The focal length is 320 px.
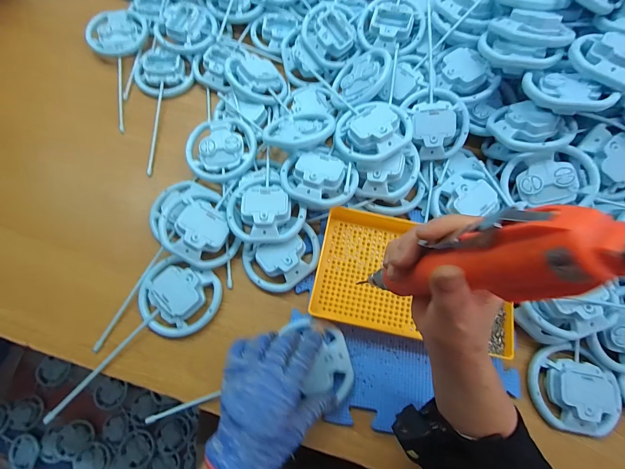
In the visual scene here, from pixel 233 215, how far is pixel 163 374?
220 millimetres

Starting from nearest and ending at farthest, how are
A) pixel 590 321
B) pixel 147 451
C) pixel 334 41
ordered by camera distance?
pixel 590 321 < pixel 334 41 < pixel 147 451

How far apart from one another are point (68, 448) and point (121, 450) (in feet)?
0.553

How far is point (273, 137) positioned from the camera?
0.444 m

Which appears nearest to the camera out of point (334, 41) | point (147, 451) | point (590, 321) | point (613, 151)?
point (590, 321)

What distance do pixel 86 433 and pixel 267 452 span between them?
3.543ft

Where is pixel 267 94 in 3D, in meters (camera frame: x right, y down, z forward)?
(-0.074, -0.230, 0.519)

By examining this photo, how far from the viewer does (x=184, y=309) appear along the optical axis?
39.2 cm

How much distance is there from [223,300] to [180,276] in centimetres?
6.4

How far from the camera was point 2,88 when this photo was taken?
649 mm

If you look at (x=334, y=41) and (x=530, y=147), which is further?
(x=334, y=41)

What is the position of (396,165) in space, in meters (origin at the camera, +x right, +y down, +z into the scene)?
(0.113, -0.094, 0.429)

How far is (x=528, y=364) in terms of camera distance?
0.409 m

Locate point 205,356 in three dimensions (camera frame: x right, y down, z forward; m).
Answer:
(-0.139, 0.157, 0.407)

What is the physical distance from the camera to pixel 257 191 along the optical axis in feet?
1.368

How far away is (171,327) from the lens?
1.315ft

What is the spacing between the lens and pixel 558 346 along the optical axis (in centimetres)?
39.9

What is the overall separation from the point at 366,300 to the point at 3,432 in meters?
1.341

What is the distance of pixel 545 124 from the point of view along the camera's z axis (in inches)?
16.17

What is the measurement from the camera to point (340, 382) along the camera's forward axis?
37.1 centimetres

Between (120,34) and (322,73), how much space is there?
377 millimetres

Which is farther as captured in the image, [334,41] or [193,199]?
[334,41]

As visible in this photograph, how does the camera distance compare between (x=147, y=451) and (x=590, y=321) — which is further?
(x=147, y=451)
